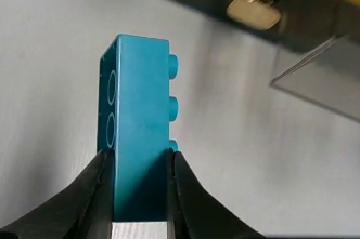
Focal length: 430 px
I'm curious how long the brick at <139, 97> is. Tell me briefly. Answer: It's 2.5 inches long.
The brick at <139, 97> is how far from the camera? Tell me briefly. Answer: About 5.6 inches from the camera.
